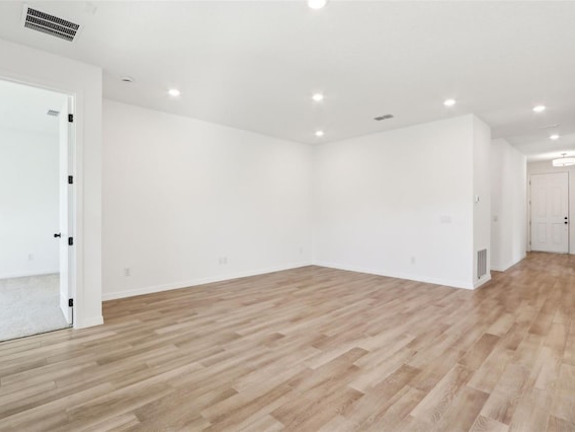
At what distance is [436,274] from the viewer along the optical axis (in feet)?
18.1

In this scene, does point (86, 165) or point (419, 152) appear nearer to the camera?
point (86, 165)

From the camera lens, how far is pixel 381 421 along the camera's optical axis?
1.91 metres

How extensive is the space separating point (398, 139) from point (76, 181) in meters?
5.29

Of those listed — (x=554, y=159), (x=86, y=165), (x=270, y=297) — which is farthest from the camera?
(x=554, y=159)

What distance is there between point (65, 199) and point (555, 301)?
6.71 metres

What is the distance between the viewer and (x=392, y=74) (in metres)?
3.62

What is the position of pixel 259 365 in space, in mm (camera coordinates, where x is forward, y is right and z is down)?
(2617, -233, 1256)

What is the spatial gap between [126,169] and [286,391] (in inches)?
156

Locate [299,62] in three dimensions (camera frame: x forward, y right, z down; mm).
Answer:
(3328, 126, -1642)

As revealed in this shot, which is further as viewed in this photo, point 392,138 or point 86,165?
point 392,138

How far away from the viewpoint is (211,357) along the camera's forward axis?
9.06ft

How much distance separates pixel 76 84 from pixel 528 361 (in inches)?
203

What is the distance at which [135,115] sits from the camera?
4.76 meters

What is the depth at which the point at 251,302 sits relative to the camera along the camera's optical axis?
4430mm

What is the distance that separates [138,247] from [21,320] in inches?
62.6

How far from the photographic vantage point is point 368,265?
6.51m

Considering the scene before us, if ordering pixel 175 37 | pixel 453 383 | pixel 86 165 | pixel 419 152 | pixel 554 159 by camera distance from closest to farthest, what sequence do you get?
pixel 453 383 → pixel 175 37 → pixel 86 165 → pixel 419 152 → pixel 554 159

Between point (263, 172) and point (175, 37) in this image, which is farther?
point (263, 172)

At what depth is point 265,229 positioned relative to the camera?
261 inches

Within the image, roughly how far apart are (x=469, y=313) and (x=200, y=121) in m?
5.08

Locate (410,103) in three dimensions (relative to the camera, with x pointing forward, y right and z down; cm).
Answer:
(459, 182, -165)

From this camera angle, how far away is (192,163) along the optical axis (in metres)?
5.44
